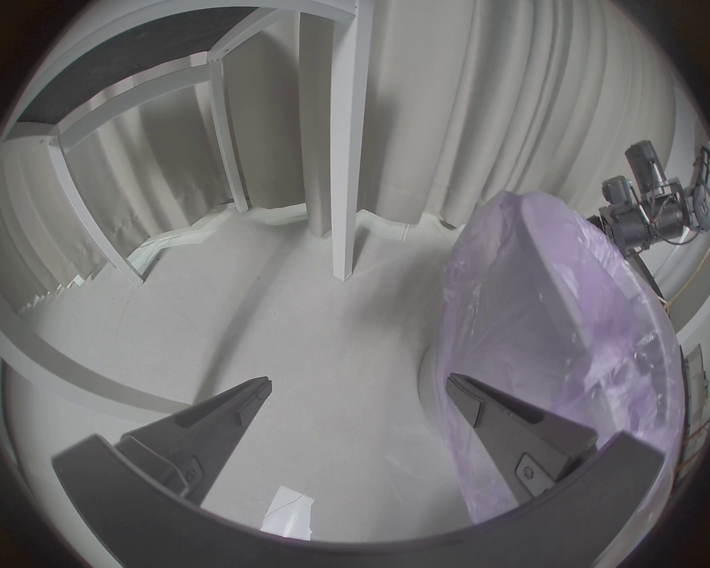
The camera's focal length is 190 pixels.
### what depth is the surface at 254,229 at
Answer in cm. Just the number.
43.1

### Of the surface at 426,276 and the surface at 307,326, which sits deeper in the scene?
surface at 426,276

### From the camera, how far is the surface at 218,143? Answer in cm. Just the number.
32.4

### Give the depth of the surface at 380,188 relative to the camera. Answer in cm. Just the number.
38.8

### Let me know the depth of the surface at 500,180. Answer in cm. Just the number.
35.6

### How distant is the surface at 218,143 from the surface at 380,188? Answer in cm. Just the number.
40.0

